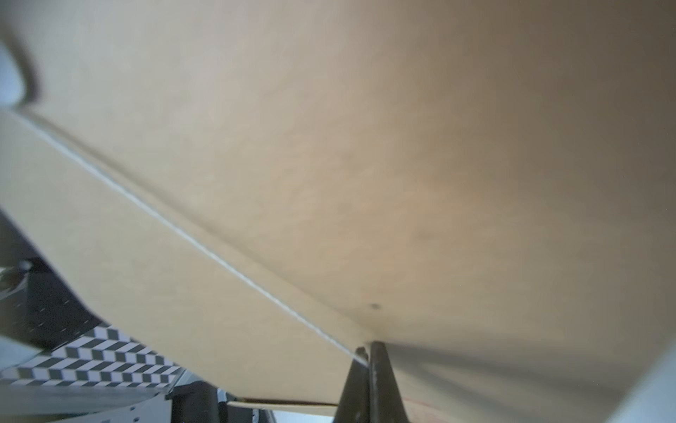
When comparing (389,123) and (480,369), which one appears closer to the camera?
(389,123)

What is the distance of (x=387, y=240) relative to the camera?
6.1 centimetres

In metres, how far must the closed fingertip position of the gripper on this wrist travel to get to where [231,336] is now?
0.07

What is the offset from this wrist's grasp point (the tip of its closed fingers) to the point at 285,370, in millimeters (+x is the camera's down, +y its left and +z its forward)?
(32, 46, 45)

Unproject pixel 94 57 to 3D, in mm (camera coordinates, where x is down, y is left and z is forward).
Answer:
(-30, 51, 46)

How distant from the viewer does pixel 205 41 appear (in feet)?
0.13

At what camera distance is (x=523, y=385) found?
3.64 inches

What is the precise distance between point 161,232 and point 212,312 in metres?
0.05

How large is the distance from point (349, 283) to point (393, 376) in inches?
1.20

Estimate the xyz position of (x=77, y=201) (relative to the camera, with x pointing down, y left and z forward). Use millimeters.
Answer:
(-6, 82, 70)

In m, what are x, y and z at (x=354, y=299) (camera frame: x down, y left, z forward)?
(0.026, 0.000, 0.084)

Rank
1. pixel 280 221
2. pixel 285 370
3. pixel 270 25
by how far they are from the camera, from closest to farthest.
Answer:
1. pixel 270 25
2. pixel 280 221
3. pixel 285 370

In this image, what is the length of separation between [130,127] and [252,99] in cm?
3.2

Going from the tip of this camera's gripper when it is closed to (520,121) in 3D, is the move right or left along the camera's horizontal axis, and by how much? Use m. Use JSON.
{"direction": "right", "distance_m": 0.024}

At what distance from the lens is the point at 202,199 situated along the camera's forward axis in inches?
2.40

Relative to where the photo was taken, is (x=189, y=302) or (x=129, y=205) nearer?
(x=129, y=205)

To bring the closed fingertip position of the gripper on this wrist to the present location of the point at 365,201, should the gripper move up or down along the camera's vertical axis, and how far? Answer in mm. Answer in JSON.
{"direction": "up", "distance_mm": 55}

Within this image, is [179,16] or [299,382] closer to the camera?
[179,16]

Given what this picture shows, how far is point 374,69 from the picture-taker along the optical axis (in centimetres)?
3.9

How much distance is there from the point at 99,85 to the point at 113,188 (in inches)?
1.10

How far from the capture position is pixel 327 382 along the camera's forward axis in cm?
13.8

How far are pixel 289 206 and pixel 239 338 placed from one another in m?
0.10

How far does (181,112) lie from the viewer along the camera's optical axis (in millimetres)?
48

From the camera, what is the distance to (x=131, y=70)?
1.81 inches

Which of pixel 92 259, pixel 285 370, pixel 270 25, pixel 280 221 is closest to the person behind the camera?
pixel 270 25

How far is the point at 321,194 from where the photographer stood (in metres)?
0.05

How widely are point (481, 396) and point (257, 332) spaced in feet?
0.35
